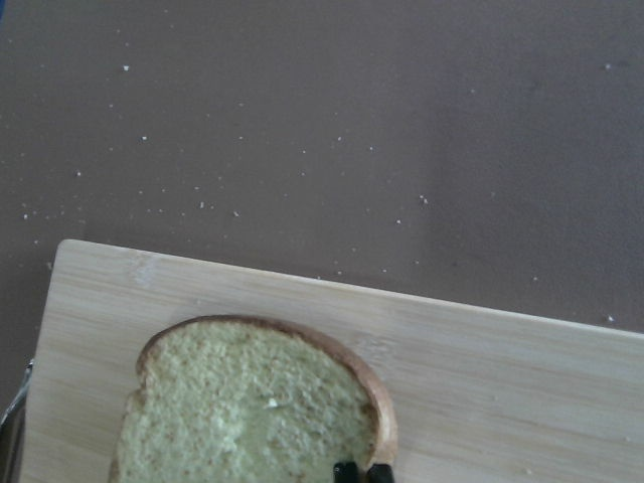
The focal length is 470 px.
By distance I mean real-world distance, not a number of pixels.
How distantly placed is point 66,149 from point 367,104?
0.170 m

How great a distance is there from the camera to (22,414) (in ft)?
0.771

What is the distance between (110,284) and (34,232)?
0.248 feet

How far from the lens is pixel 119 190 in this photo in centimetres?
24.5

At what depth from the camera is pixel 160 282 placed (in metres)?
0.212

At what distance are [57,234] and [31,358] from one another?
67mm

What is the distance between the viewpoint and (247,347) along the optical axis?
6.77 inches

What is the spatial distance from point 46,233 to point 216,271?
0.386 feet

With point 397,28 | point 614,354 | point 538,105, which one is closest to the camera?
point 614,354

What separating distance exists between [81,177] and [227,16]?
0.117 m

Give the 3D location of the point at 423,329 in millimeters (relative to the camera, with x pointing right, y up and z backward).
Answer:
(38, -34, -178)

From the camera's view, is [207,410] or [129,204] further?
[129,204]

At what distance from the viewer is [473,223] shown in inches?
7.53

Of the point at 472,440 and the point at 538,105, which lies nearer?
the point at 472,440

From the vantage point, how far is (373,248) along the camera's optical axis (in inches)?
7.95

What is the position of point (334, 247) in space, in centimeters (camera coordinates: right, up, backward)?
(0.5, -0.3, -20.7)

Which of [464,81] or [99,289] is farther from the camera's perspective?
[99,289]

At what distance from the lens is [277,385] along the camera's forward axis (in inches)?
6.55

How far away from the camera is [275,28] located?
23.0 cm

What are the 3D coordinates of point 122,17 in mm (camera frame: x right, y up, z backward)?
(-112, 124, -259)

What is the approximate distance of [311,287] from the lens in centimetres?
19.3

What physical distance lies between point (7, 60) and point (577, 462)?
35.7 centimetres

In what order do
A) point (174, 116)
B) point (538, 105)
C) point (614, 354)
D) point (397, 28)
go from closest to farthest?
1. point (614, 354)
2. point (538, 105)
3. point (397, 28)
4. point (174, 116)
